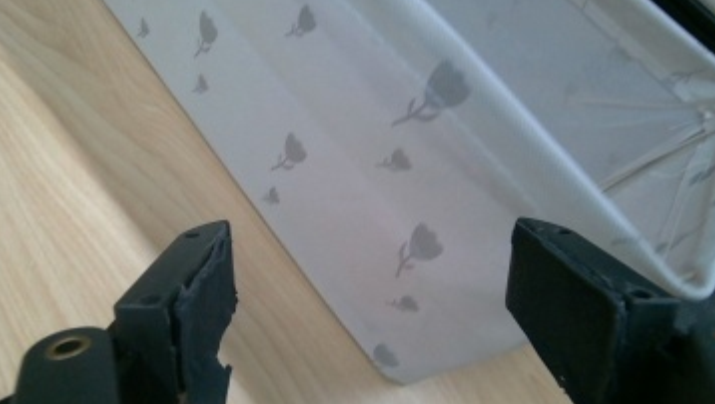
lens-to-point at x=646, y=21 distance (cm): 35.5
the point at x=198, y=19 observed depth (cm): 27.4
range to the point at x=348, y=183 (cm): 23.9
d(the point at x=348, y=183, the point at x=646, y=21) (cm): 29.0
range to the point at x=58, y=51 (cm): 31.8
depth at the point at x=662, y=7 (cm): 90.8
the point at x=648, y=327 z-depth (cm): 6.8
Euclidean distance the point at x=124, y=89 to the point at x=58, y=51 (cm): 5.5
